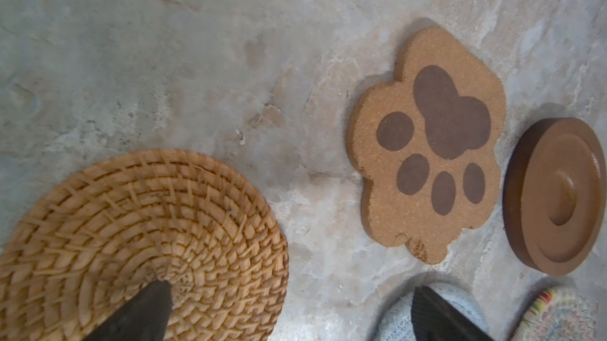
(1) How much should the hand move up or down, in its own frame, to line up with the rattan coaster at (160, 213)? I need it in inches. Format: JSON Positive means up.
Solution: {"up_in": 0.6}
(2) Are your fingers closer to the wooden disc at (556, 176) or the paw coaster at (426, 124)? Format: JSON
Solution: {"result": "paw coaster"}
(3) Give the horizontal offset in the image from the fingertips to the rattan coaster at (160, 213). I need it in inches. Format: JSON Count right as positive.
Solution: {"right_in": -2.1}
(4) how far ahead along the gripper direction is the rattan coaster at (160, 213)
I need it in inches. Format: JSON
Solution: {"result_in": 1.0}
